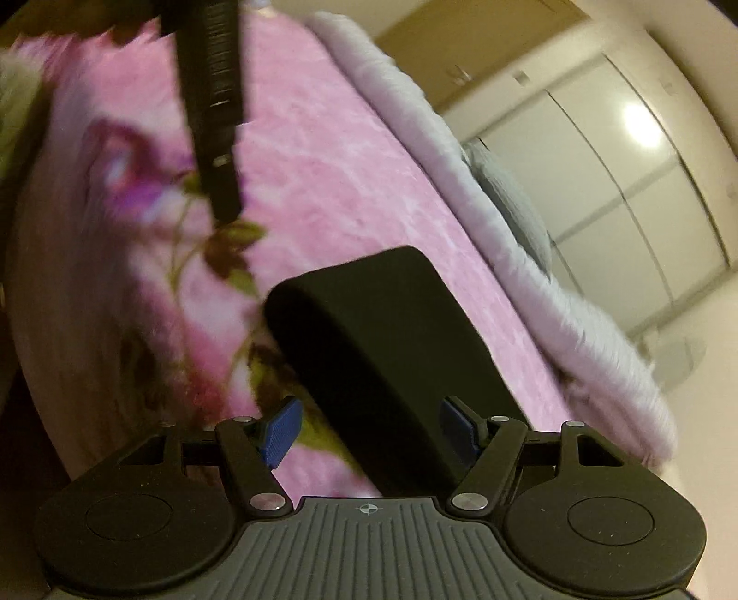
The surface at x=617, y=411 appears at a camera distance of seventy-six centimetres.
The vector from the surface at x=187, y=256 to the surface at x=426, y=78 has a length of two hundred forty-one centimetres.
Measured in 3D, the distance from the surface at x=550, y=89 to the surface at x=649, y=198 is ninety-five centimetres.
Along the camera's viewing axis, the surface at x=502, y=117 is one hundred eighty-one centimetres out.
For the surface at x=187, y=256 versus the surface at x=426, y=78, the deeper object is the surface at x=426, y=78.
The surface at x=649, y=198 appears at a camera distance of one hundred fifty-eight centimetres.
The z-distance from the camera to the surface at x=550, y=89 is one hundred sixty-four centimetres.
